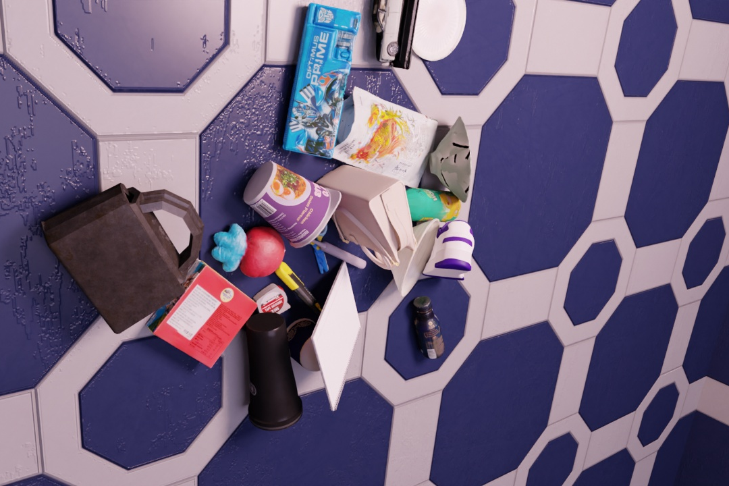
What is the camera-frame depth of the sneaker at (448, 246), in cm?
130.7
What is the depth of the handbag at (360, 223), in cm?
113.6
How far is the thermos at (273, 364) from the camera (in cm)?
116.5
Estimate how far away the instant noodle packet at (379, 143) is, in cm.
119.4
